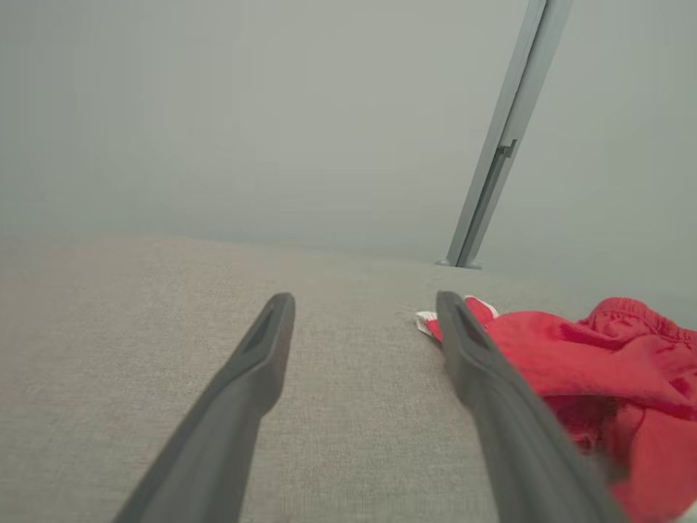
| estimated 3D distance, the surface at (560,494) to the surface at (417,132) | 0.646 m |
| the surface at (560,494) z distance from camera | 0.053 m |
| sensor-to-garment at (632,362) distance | 0.211 m |
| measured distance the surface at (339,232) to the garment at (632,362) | 0.553 m |
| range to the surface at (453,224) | 0.733 m |
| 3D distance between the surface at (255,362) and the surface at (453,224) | 0.703 m |
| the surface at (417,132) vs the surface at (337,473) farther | the surface at (417,132) |
